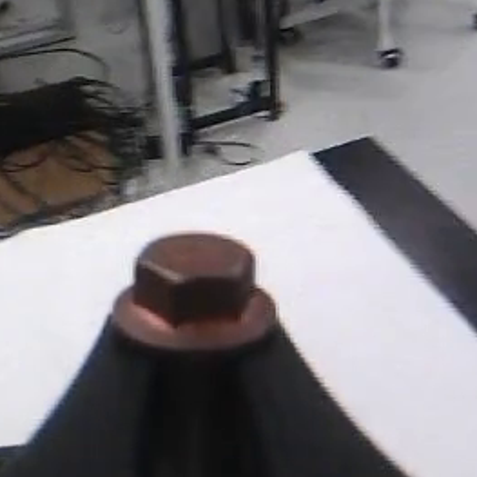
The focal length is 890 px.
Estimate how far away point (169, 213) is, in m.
0.84
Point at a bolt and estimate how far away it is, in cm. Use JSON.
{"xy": [194, 278], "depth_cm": 10.0}
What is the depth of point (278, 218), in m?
0.82
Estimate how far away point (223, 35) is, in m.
2.60
